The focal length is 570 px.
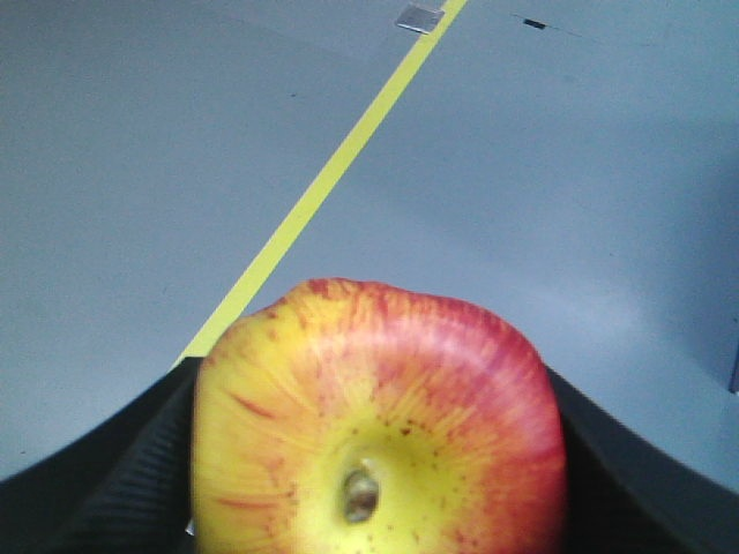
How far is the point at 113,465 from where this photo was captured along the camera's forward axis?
0.249 ft

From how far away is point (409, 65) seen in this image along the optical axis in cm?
168.2

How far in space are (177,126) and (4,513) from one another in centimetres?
164.5

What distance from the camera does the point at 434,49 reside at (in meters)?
1.715

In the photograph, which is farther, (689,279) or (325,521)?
(689,279)

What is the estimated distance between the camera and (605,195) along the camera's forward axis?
4.618 ft

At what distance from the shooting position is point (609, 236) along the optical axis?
1.347 m

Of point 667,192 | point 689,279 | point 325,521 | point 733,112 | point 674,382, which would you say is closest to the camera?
point 325,521

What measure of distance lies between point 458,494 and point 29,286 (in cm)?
149.4

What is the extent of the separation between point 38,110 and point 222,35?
577 mm

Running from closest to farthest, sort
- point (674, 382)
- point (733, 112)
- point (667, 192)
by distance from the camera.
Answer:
point (674, 382) → point (667, 192) → point (733, 112)

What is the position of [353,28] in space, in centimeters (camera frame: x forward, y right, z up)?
(177.6, -5.0, 71.5)

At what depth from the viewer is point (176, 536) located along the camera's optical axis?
0.091m

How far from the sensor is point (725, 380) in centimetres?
116.1

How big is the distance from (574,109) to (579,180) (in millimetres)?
248

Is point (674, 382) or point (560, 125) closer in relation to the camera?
point (674, 382)

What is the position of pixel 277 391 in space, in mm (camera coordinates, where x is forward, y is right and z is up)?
(88, -14, -21)

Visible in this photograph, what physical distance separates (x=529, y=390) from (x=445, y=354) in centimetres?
1.5

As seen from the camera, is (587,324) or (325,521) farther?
(587,324)

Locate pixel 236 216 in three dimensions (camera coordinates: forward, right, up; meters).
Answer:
(1.423, -0.334, 0.104)

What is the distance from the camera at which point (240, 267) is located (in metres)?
1.352

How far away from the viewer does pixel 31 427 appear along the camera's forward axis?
3.839 feet

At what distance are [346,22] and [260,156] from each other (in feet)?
1.918
